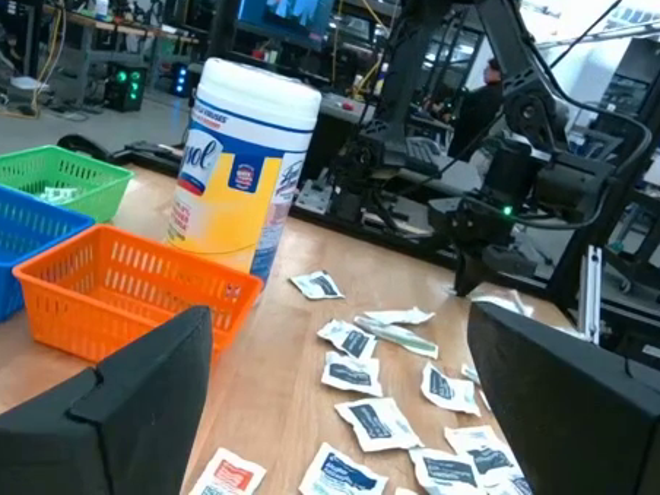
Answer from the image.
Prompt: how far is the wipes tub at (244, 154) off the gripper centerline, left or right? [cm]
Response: 5.0 centimetres to the left

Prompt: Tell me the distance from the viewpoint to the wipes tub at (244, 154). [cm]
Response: 37.0 centimetres

